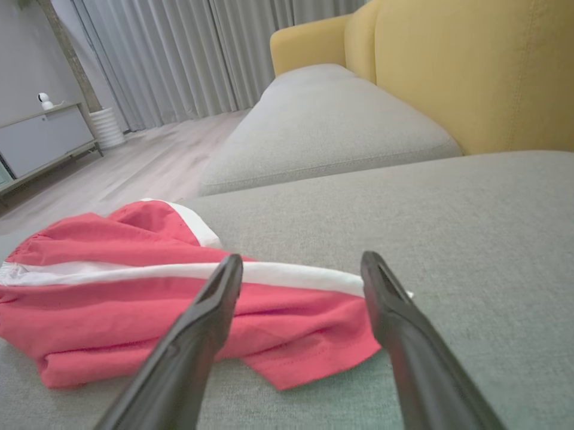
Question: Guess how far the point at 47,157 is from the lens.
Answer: 2.23 meters.

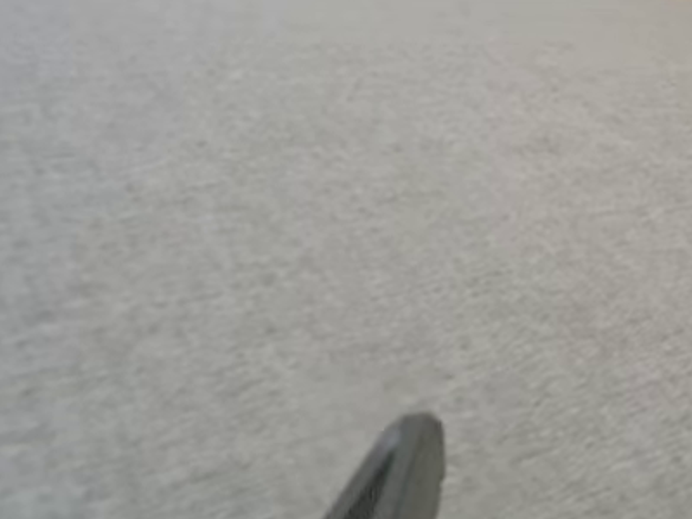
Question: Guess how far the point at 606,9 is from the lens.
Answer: 0.36 meters.

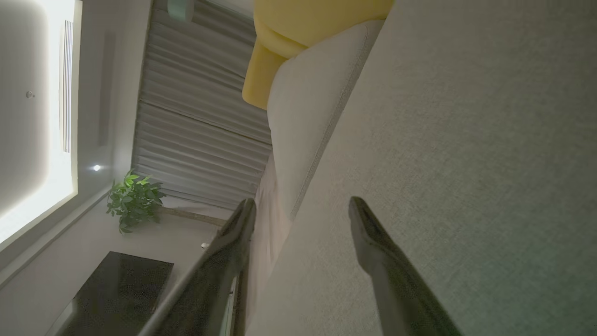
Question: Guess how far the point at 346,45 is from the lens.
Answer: 0.54 meters.

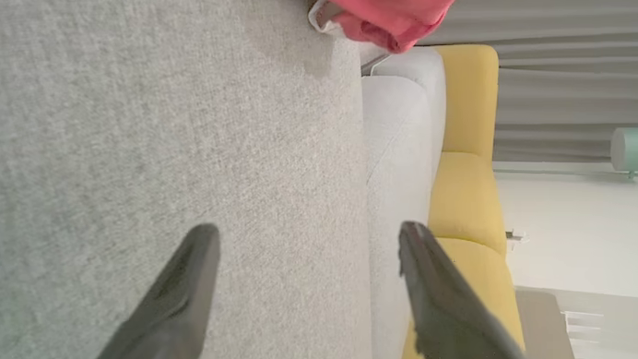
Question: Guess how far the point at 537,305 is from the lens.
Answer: 1.84 meters.

